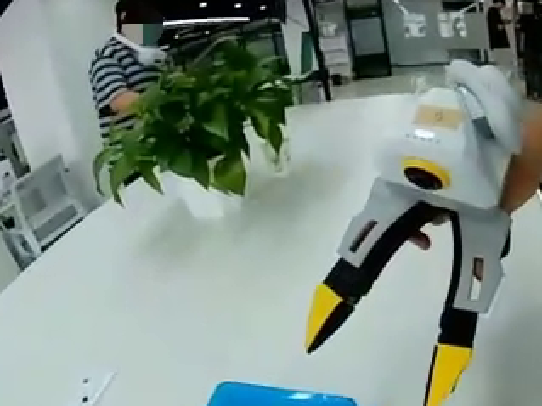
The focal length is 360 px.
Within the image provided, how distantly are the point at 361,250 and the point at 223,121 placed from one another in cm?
37.7

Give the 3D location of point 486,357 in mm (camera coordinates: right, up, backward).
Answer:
(206, -144, -275)

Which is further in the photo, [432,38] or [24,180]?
[432,38]

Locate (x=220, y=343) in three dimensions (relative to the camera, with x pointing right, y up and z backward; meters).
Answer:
(-0.064, -0.163, -0.398)

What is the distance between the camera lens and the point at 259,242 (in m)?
0.598

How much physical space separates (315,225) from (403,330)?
28.5 centimetres

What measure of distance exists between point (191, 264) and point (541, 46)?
223.35 inches

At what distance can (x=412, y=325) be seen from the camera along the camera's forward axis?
0.345 m

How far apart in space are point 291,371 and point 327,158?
0.654m

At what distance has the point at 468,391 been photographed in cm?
25.0

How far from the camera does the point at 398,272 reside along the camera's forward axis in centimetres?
43.3

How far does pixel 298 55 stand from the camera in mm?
1892

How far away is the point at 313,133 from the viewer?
3.935ft

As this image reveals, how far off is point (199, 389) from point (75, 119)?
299.3 cm

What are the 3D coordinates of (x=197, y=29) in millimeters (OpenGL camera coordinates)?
(-1133, 2571, -4803)

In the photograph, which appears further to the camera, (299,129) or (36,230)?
(36,230)

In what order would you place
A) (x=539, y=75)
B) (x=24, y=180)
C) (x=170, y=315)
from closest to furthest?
1. (x=170, y=315)
2. (x=24, y=180)
3. (x=539, y=75)

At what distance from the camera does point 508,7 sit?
4.114 m

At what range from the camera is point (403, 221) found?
0.225m

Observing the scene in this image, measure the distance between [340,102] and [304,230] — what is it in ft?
4.037

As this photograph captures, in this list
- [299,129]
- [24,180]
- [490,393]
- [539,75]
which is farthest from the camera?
[539,75]

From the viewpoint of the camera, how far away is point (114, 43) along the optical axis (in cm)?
134.5
